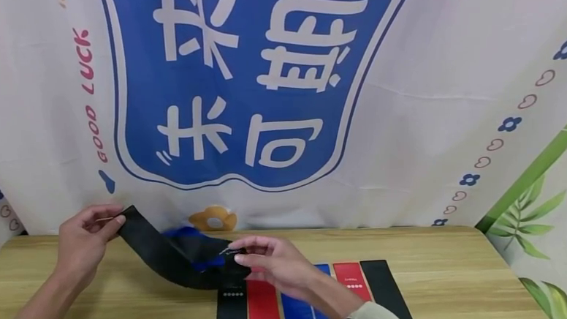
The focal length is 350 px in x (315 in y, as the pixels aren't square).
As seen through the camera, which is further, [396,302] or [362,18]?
[396,302]

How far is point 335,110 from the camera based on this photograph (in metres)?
0.582

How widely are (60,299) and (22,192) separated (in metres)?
0.294

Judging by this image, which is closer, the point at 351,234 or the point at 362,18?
the point at 362,18

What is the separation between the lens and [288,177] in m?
0.664

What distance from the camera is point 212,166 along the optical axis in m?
0.612

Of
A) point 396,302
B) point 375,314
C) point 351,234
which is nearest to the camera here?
point 375,314

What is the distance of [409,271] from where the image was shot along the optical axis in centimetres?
68.5

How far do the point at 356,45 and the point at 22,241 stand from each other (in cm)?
72.5

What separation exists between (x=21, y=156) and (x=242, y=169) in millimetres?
368

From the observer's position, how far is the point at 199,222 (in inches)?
28.18

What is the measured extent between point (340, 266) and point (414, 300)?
0.453 ft

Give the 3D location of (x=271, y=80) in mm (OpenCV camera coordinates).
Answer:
(-18, -116, 482)

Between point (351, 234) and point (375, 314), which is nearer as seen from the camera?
point (375, 314)

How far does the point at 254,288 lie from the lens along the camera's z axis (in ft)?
1.987

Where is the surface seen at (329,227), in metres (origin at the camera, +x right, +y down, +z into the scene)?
(0.100, 0.169, 0.787)

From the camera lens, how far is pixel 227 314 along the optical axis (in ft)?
1.857

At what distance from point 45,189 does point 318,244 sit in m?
0.538

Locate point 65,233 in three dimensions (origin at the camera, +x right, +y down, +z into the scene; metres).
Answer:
(-0.311, 0.117, 0.465)

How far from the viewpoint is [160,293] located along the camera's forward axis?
58.9 centimetres

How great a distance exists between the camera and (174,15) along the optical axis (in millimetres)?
445

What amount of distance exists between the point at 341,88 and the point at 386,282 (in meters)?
0.399

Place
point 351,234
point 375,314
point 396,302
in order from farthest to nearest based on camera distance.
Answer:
1. point 351,234
2. point 396,302
3. point 375,314
